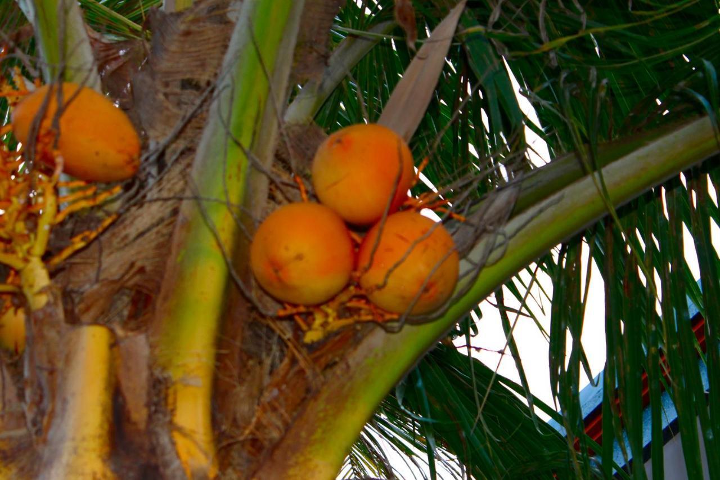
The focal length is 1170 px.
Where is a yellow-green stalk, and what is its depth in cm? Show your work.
Position in the image: (82, 408)
Edge pixels: (73, 478), (94, 325)
Size in pixels = √((94 − 73)² + (478 − 325)²) = 154 px
Actual size ≈ 23.8 cm
Depth = focal length × actual size / size in pixels = 1170 × 23.8 / 154 = 180.8 cm
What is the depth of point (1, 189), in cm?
189.5
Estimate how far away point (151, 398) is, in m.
1.877
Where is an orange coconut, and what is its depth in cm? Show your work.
Position in the image: (82, 133)
Edge pixels: (22, 100), (139, 165)
Size in pixels = √((139 − 22)² + (165 − 100)²) = 134 px
Actual size ≈ 22.3 cm
Depth = focal length × actual size / size in pixels = 1170 × 22.3 / 134 = 194.7 cm
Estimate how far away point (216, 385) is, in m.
1.934
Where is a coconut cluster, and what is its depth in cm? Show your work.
Position in the image: (360, 206)
Edge pixels: (259, 228), (451, 238)
Size in pixels = √((451 − 259)² + (238 − 228)²) = 192 px
Actual size ≈ 31.5 cm
Depth = focal length × actual size / size in pixels = 1170 × 31.5 / 192 = 192.0 cm
